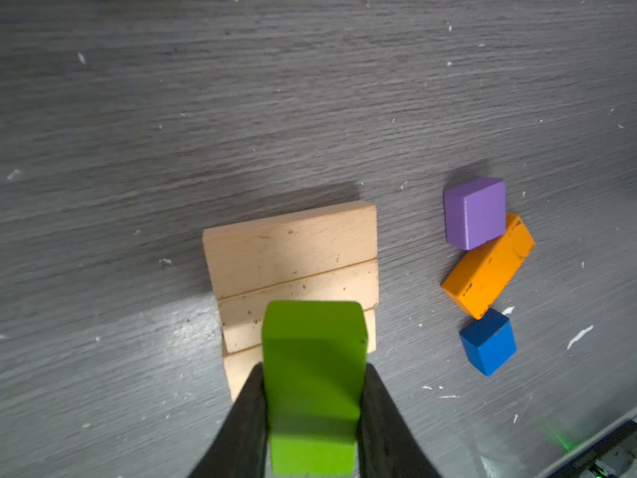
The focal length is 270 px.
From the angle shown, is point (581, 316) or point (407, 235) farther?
point (581, 316)

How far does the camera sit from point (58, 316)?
0.10 metres

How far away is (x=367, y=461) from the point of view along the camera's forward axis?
6.3 centimetres

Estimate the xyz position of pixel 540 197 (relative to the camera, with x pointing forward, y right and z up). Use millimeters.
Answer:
(183, 148, 26)

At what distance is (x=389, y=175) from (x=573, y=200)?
159 mm

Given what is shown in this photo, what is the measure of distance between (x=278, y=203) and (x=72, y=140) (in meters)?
0.07

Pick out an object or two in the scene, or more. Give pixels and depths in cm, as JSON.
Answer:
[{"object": "green brick", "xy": [314, 331], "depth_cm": 7.0}]

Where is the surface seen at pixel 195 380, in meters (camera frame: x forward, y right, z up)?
(0.128, -0.059, -0.063)

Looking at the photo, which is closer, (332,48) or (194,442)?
(332,48)

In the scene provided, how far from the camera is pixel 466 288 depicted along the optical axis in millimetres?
158

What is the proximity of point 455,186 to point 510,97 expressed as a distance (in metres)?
0.06

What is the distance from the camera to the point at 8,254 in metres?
0.09

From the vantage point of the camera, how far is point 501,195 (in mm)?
147

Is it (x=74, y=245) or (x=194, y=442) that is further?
(x=194, y=442)

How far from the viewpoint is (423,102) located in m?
0.13

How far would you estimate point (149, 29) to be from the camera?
87mm

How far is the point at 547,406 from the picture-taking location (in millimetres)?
262

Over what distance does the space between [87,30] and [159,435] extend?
0.16m
